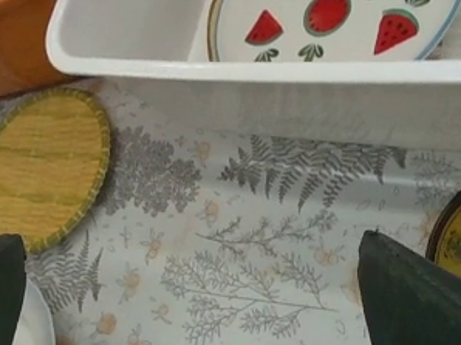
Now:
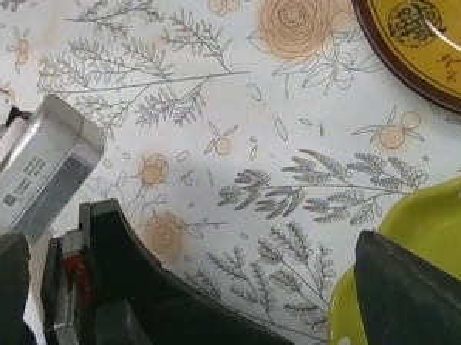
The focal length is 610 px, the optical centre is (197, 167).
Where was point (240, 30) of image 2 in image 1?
[335, 279]
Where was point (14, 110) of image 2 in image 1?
moved
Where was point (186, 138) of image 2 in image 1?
out of view
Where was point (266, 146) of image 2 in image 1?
out of view
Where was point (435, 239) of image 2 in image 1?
out of view
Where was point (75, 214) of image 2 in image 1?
out of view
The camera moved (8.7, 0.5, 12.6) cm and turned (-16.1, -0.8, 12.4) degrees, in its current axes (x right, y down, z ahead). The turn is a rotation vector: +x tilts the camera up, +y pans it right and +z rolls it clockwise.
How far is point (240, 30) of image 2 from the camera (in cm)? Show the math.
In image 1: (335, 279)
Lens distortion: small
With the camera's turn undone = (335, 279) rotated by (16.1, 0.8, -12.4) degrees = (346, 74)
Shift in x = 346 - 240 = 106 px
Pixels from centre = 346 - 197 = 149 px
Depth = (focal length * move right - pixels from centre * move ahead) / shift = (610 * 8.7 - 149 * 12.6) / 106 = (5307 - 1877.4) / 106 = 3429.6 / 106 = 32.4 cm
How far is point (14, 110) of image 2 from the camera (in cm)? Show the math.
In image 1: it moved, so can't triangulate
Depth: about 18.7 cm
